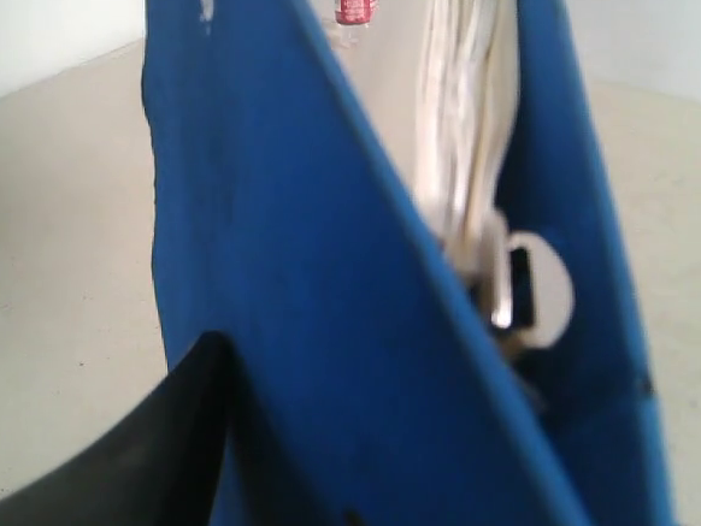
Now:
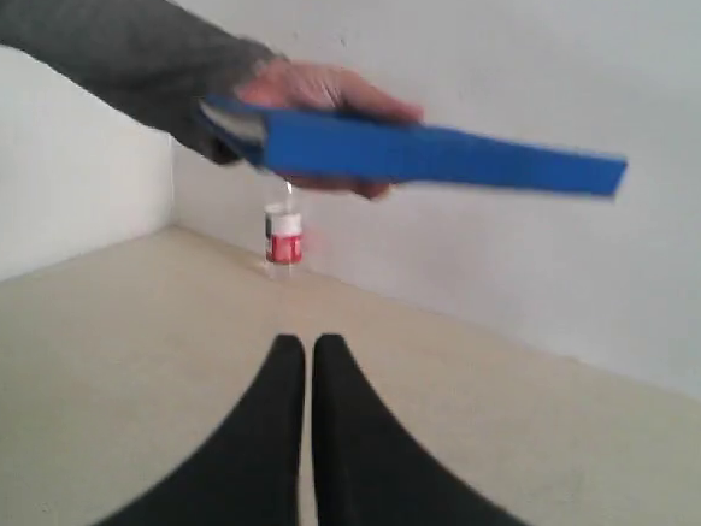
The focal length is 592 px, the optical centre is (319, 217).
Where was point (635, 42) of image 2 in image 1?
out of view
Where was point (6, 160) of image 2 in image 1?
out of view
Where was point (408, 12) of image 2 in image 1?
out of view
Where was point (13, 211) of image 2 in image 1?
out of view
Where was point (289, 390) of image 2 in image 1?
on the gripper
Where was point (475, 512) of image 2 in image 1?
on the gripper
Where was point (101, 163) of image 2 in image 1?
out of view
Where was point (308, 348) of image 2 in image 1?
on the gripper
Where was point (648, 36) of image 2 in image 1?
out of view
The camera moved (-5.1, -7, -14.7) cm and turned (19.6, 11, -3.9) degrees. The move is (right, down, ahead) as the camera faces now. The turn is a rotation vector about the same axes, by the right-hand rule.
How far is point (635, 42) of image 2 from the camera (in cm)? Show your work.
In image 1: out of view, so can't triangulate
Depth by eye ≈ 64.4 cm
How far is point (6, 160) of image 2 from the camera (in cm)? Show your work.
In image 1: out of view, so can't triangulate
Depth by eye ≈ 100.2 cm
